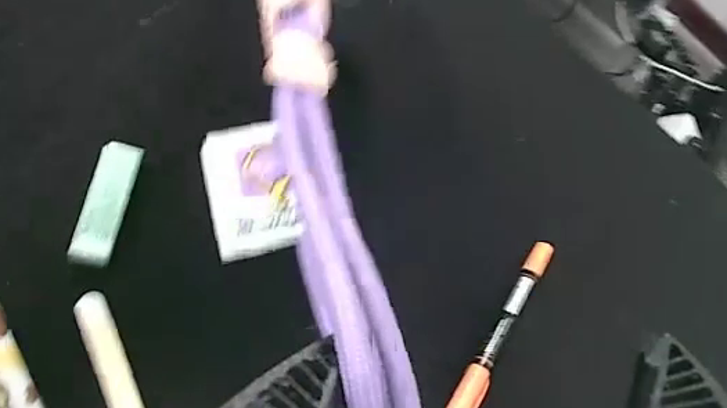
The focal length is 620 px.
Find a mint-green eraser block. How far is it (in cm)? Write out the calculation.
Position in the image: (107, 199)
Endpoints: (85, 264), (125, 143)
Apparent size = sqrt((125 - 85)**2 + (264 - 143)**2) = 127 px
True size ~ 6.3 cm
Depth = focal length * true size / apparent size = 620 * 6.3 / 127 = 30.8 cm
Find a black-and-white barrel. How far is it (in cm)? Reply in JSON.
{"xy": [500, 339], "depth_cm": 36.2}
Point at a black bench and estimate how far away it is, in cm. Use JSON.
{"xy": [567, 116], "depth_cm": 44.1}
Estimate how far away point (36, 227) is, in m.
0.30
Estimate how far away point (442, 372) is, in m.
0.35
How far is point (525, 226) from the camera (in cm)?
40.1
